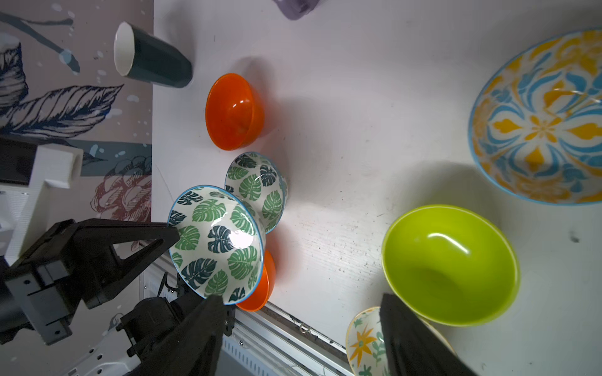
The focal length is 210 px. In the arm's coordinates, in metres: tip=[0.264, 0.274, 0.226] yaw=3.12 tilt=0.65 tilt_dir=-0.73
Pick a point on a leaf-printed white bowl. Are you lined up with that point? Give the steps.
Leaf-printed white bowl: pixel (256, 182)
Spot straight below the gripper: (382, 218)
Error right in the image ≈ -0.149 m
Error up in the image ≈ 0.045 m
Image right, in the arm's axes = (cos(yaw), sin(yaw)) = (cos(3.12), sin(3.12)) = (-1.000, 0.022)
Image up, in the arm's axes = (-sin(yaw), cos(yaw)) = (-0.022, -1.000)
Move = error right × image right + error up × image up = -0.149 × (-1.000, 0.022) + 0.045 × (-0.022, -1.000) = (0.148, -0.048) m
New position = tip + move = (0.264, 0.274) + (0.148, -0.048) = (0.412, 0.226) m
Distance to move = √(0.148² + (-0.048)²) = 0.156 m
Lined up (within 0.02 m)? 0.156 ≥ 0.02, so no
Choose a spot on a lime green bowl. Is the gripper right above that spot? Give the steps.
Lime green bowl: pixel (450, 263)
Spot straight below the gripper: (382, 218)
Error right in the image ≈ 0.074 m
Error up in the image ≈ -0.037 m
Image right, in the arm's axes = (cos(yaw), sin(yaw)) = (cos(3.12), sin(3.12)) = (-1.000, 0.022)
Image up, in the arm's axes = (-sin(yaw), cos(yaw)) = (-0.022, -1.000)
Move = error right × image right + error up × image up = 0.074 × (-1.000, 0.022) + (-0.037) × (-0.022, -1.000) = (-0.073, 0.039) m
New position = tip + move = (0.264, 0.274) + (-0.073, 0.039) = (0.191, 0.313) m
Distance to move = √((-0.073)² + 0.039²) = 0.083 m
Lined up (within 0.02 m)? 0.083 ≥ 0.02, so no
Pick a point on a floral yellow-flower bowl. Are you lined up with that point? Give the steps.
Floral yellow-flower bowl: pixel (536, 115)
Spot straight below the gripper: (382, 218)
Error right in the image ≈ 0.137 m
Error up in the image ≈ 0.109 m
Image right, in the arm's axes = (cos(yaw), sin(yaw)) = (cos(3.12), sin(3.12)) = (-1.000, 0.022)
Image up, in the arm's axes = (-sin(yaw), cos(yaw)) = (-0.022, -1.000)
Move = error right × image right + error up × image up = 0.137 × (-1.000, 0.022) + 0.109 × (-0.022, -1.000) = (-0.139, -0.106) m
New position = tip + move = (0.264, 0.274) + (-0.139, -0.106) = (0.125, 0.168) m
Distance to move = √((-0.139)² + (-0.106)²) = 0.175 m
Lined up (within 0.02 m)? 0.175 ≥ 0.02, so no
